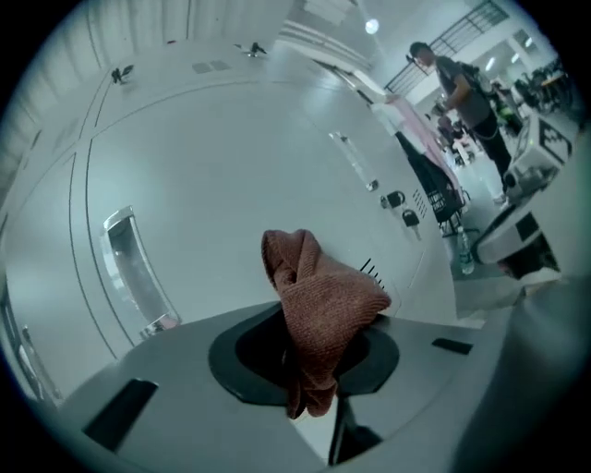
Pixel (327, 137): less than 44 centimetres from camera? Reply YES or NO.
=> YES.
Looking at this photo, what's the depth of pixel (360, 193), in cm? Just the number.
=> 17.8
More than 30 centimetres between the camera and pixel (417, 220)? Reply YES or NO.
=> NO.
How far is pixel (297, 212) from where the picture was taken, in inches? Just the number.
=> 5.3
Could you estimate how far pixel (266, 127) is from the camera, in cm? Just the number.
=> 14.2
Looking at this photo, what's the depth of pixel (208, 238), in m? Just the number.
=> 0.100
